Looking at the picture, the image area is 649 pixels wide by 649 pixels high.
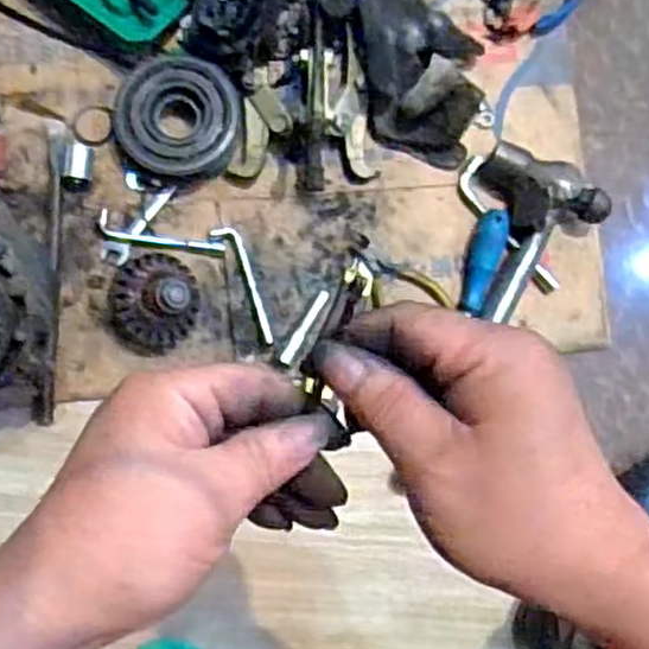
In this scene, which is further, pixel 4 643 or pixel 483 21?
pixel 483 21

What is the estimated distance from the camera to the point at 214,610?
70.9 cm

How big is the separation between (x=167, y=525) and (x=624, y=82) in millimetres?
749

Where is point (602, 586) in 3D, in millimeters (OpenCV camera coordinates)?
(85, 81, 253)

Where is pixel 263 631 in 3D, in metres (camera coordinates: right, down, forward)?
(-0.053, 0.268, 0.702)

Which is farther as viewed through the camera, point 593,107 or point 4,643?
point 593,107

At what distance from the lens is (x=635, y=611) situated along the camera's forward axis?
0.829ft

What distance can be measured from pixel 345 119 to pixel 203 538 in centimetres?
56.6

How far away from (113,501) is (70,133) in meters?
0.576

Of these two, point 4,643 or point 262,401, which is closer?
point 4,643

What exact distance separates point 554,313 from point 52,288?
1.543 ft

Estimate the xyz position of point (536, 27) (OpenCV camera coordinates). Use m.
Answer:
(0.211, -0.296, 0.825)

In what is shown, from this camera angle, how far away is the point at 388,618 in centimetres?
74.0

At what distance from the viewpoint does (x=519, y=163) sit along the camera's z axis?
770 mm

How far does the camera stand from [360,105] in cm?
76.4

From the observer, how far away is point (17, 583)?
243 millimetres

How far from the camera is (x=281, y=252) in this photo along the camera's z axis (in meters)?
0.760

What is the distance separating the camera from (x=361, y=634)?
73.7cm

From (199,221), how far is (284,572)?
0.327 metres

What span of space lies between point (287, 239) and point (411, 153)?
146 millimetres

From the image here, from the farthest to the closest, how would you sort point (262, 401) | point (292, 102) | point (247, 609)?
1. point (292, 102)
2. point (247, 609)
3. point (262, 401)

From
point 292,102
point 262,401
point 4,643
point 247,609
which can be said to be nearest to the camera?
point 4,643

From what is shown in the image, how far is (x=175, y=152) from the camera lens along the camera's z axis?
715mm
